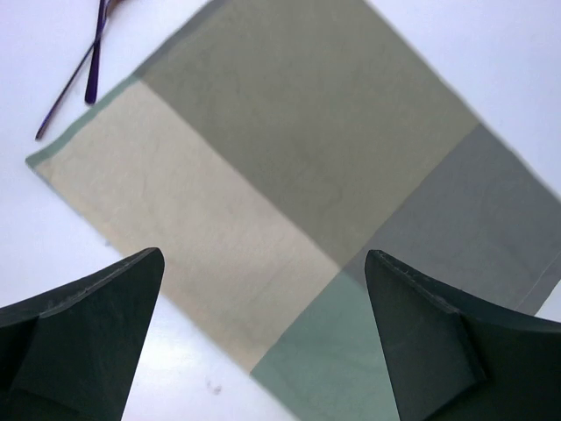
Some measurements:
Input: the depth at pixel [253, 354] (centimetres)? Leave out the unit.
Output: 37.6
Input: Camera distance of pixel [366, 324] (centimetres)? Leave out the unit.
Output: 39.1
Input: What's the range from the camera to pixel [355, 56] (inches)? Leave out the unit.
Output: 16.3
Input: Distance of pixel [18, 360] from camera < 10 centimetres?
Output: yes
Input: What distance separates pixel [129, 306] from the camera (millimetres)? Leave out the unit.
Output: 116
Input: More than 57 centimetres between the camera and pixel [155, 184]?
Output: no
